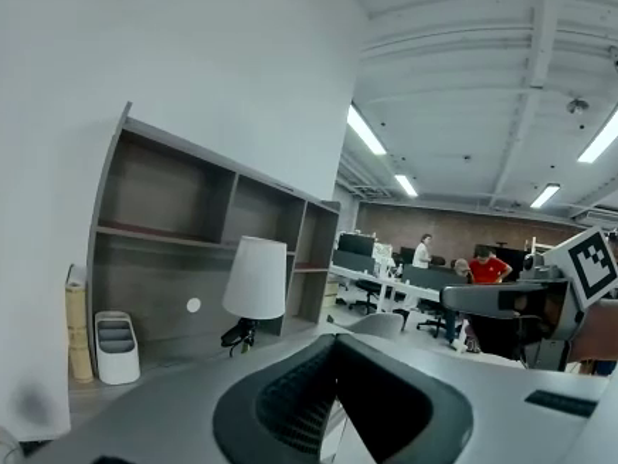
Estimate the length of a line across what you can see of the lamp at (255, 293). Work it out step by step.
Physical size ≈ 14.6 cm
Opposite edges: (224, 292), (284, 295)
Apparent size = sqrt((284 - 224)^2 + (295 - 292)^2) = 60 px
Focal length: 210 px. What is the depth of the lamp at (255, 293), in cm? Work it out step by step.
Distance from the camera = focal length * physical size / apparent size = 210 * 14.6 / 60 = 51.1 cm
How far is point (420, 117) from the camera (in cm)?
252.6
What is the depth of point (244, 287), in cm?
47.4
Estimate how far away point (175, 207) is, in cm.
56.1
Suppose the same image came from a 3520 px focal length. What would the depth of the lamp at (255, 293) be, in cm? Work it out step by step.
Distance from the camera = focal length * physical size / apparent size = 3520 * 14.6 / 60 = 856.5 cm
